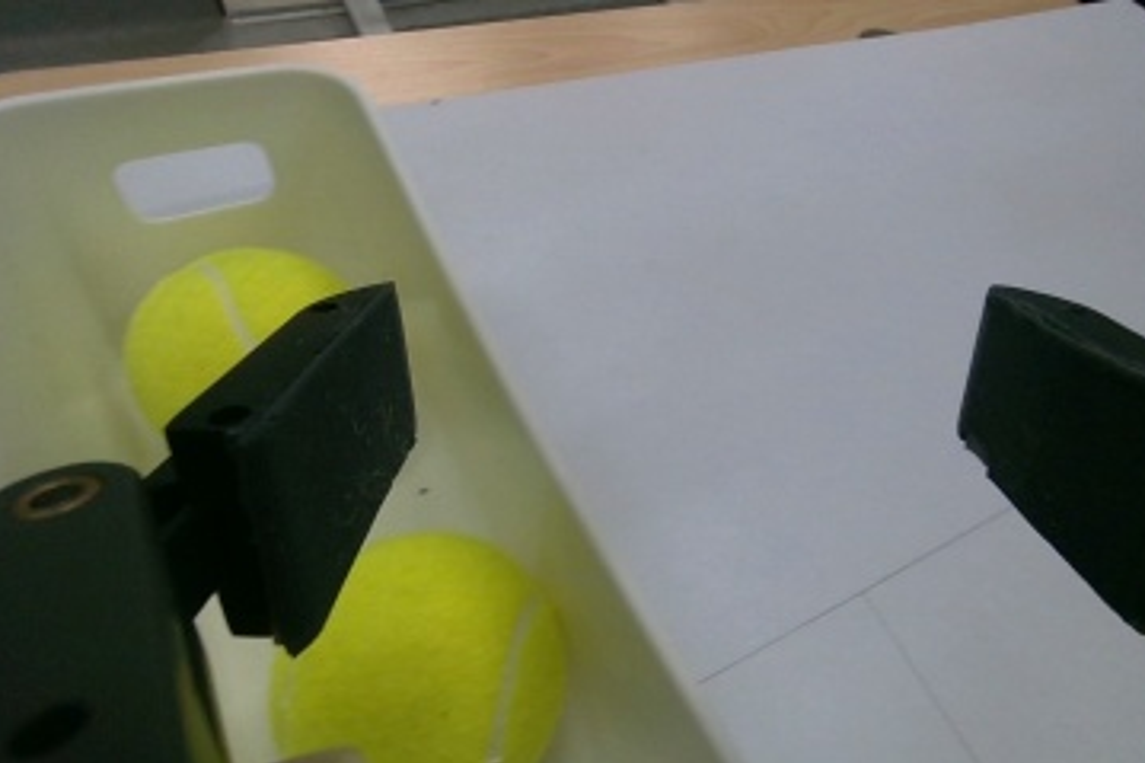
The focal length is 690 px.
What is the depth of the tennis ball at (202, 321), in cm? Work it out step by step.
Real size ≈ 5.5 cm
Edges: (128, 377), (292, 255)
Size in the image = √((292 − 128)² + (377 − 255)²) = 204 px
Depth = focal length × real size ÷ size in the image = 690 × 5.5 ÷ 204 = 18.6 cm
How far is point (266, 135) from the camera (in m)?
0.208
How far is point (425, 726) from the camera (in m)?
0.149
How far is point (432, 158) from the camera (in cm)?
32.9
